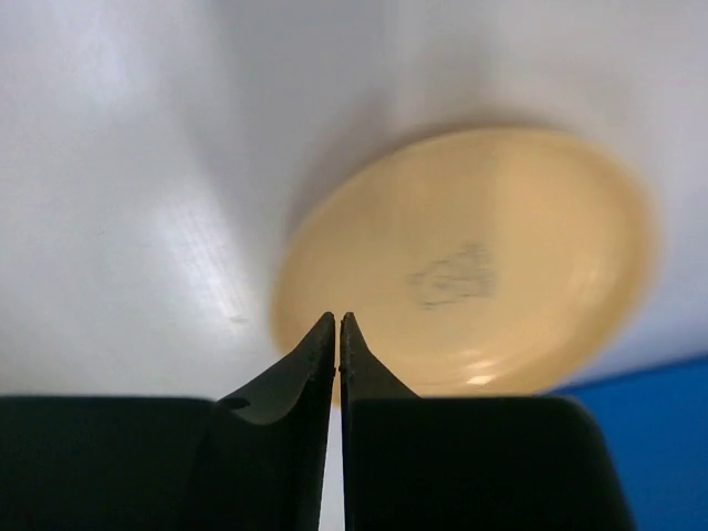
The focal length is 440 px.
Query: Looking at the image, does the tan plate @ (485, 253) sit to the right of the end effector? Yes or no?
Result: Yes
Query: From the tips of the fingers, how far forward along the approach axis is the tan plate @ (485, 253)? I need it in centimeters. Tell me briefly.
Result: 7.0 centimeters from the fingertips.
